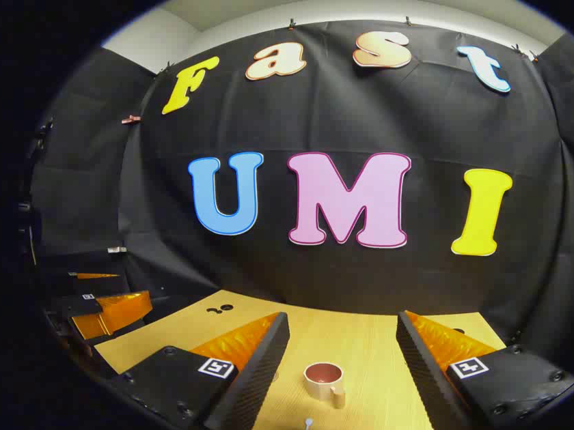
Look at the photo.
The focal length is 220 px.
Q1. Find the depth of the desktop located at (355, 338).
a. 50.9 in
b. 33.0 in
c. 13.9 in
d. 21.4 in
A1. d.

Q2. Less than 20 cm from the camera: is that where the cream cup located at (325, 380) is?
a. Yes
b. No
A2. b.

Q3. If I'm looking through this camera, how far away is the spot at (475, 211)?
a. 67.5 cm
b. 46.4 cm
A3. b.

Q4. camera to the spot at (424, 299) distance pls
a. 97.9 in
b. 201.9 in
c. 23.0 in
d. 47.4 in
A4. c.

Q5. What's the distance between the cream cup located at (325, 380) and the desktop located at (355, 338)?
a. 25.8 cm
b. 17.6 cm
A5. a.

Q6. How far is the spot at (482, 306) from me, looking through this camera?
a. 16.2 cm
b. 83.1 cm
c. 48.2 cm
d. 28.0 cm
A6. c.

